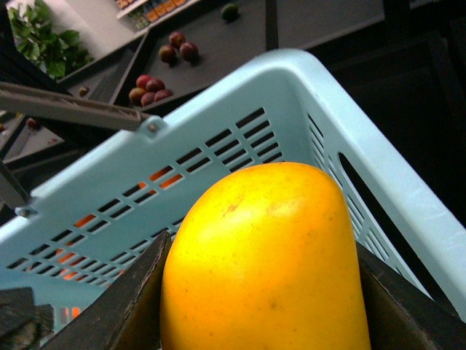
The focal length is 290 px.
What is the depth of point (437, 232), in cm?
11.9
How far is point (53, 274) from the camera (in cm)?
30.0
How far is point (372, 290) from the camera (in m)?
0.08
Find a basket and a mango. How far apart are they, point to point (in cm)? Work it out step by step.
Basket: at (280, 109), depth ≈ 22.4 cm
Mango: at (261, 273), depth ≈ 6.5 cm
Difference across the image ≈ 8.1 cm
Depth difference = 22.4 - 6.5 = 15.9 cm
Distance = √(difference across the image² + depth difference²) = √(8.1² + 15.9²) = 17.8 cm
